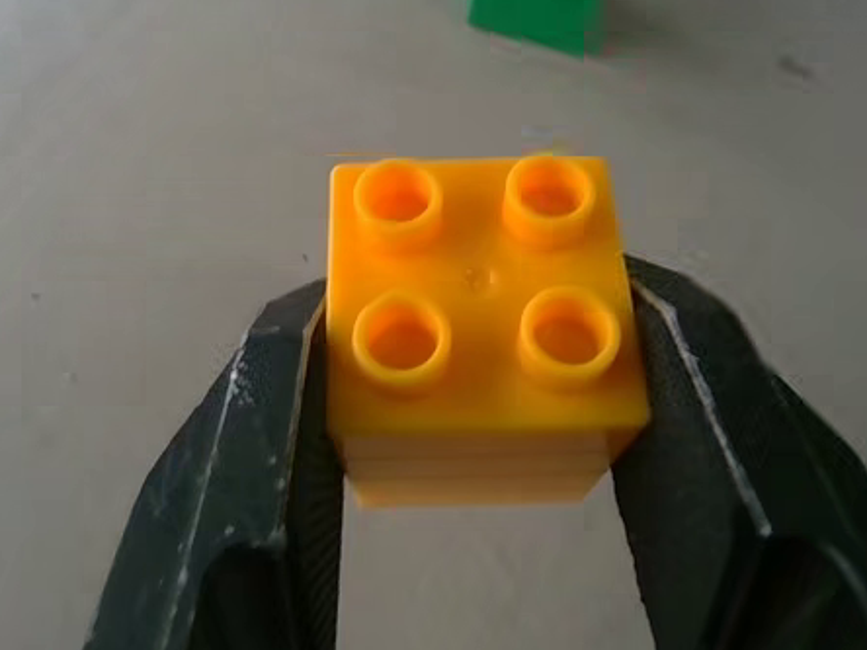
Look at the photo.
1. Planning a pinch grasp on the yellow cube: how wide is it? Use cm.
A grasp on the yellow cube requires a jaw opening of about 3.3 centimetres.
2. How far does the camera sit from the yellow cube? Use cm.
From the lens, the yellow cube is about 8.3 centimetres away.
